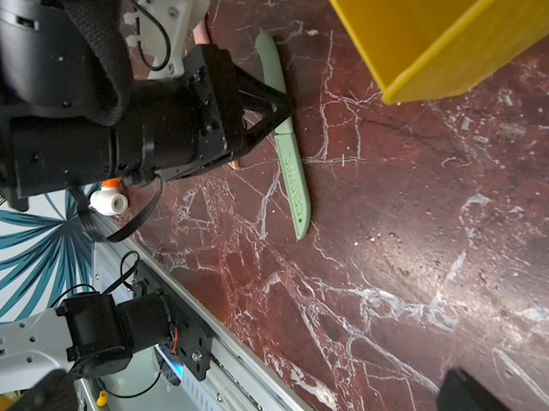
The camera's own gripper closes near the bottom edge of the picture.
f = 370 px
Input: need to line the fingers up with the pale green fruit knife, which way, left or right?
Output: right
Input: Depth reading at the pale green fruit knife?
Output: roughly 12.7 inches
